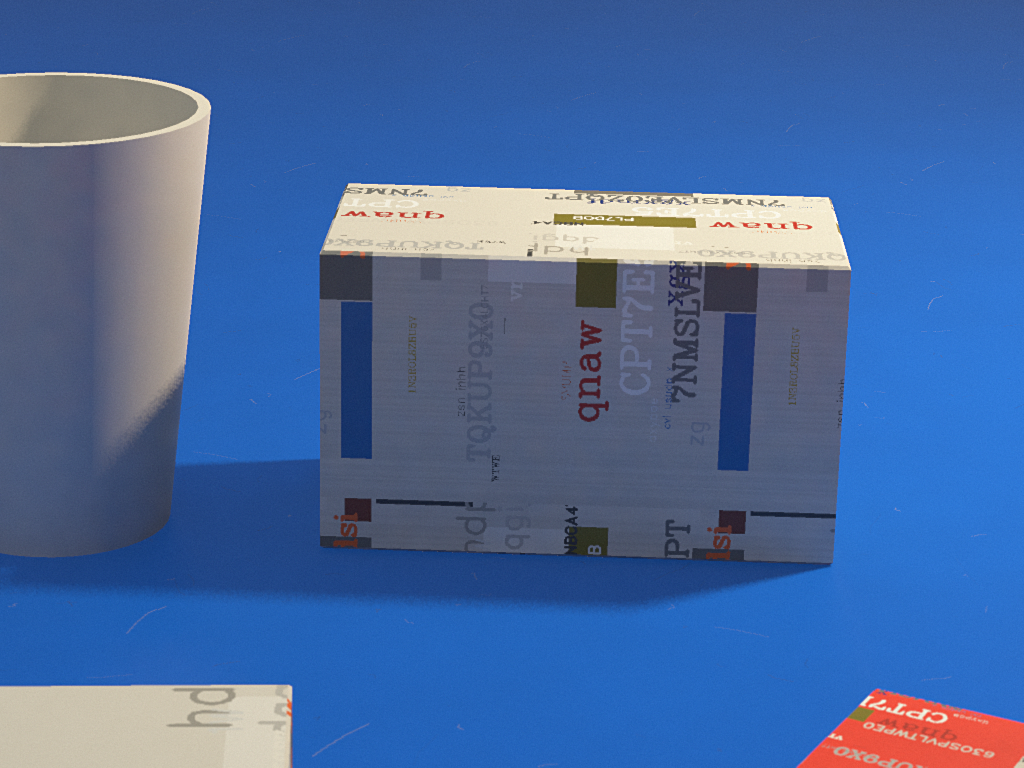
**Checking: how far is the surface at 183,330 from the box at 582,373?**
Around 0.099 m.

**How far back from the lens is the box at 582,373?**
Around 0.654 m.

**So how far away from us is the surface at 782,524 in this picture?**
Around 0.665 m.

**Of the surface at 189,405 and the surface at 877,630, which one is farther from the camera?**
The surface at 189,405.

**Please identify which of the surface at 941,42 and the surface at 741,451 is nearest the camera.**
The surface at 741,451.

